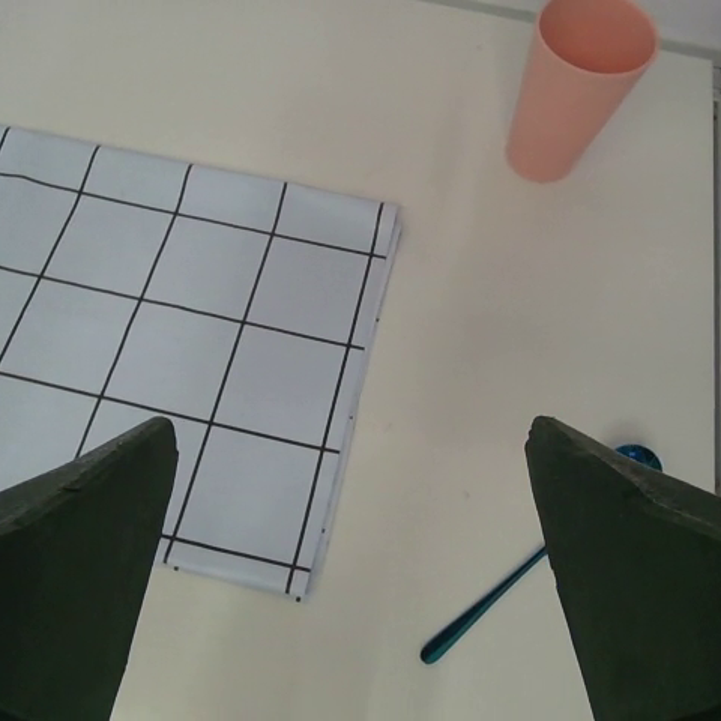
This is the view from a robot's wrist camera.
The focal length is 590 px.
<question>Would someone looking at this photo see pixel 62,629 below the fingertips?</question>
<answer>Yes.</answer>
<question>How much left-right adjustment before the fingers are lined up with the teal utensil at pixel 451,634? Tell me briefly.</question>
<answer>6.2 cm right, more or less.</answer>
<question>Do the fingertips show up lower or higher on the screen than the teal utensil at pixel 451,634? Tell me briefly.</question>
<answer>In the image, the fingertips appear higher than the teal utensil at pixel 451,634.</answer>
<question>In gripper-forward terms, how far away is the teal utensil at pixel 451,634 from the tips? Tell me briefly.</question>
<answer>Roughly 1.7 cm ahead of the tips.</answer>
